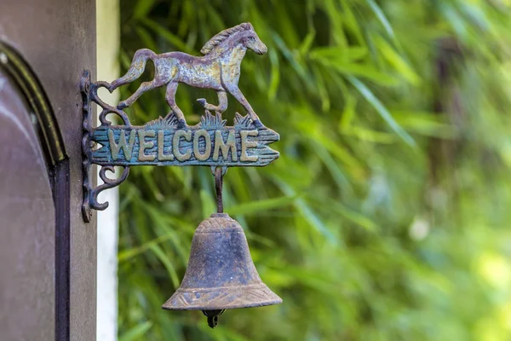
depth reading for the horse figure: 47.7in
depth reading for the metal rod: 47.0in
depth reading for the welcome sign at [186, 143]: 46.1in
